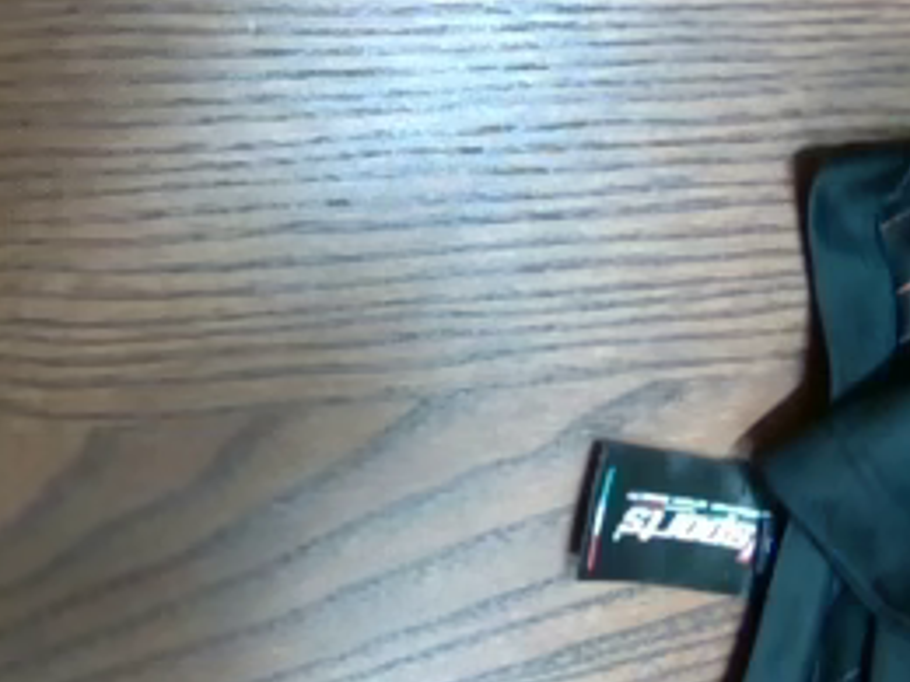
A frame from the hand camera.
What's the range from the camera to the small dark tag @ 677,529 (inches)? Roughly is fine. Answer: around 10 inches
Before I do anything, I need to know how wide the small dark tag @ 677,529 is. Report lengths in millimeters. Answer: around 28 millimeters
